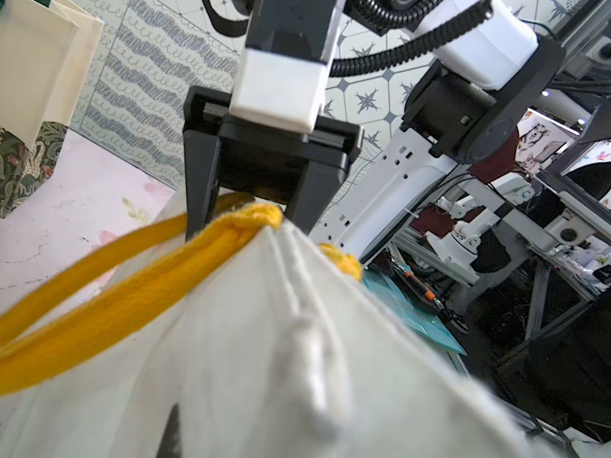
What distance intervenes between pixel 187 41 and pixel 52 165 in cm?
33.4

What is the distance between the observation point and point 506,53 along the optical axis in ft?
1.358

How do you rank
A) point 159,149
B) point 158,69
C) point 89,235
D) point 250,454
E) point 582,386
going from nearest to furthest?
point 250,454 < point 89,235 < point 158,69 < point 159,149 < point 582,386

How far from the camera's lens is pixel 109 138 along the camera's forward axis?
73.9 cm

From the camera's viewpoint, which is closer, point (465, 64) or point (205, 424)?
point (205, 424)

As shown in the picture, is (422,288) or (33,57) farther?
(422,288)

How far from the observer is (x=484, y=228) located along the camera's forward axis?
150.0 cm

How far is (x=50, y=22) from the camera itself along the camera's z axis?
0.336 m

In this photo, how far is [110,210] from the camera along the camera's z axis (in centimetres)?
56.0

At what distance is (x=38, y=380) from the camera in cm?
11.4

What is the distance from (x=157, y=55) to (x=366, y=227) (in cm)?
48.0

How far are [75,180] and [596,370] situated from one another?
8.906 ft

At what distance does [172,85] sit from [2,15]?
1.277 feet

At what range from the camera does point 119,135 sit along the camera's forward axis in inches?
29.07

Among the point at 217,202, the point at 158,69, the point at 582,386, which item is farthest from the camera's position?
the point at 582,386

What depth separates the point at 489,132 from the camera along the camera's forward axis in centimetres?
47.0

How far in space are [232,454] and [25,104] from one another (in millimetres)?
459

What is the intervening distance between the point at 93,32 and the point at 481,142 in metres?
0.447

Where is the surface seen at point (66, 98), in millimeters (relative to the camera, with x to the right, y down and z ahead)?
(-289, -150, 412)

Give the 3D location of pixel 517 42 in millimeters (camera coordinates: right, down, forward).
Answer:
(186, -162, 413)

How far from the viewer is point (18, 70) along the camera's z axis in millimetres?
353

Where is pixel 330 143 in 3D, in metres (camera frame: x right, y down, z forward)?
(0.012, -0.045, 0.223)

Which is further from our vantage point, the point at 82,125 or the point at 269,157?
the point at 82,125
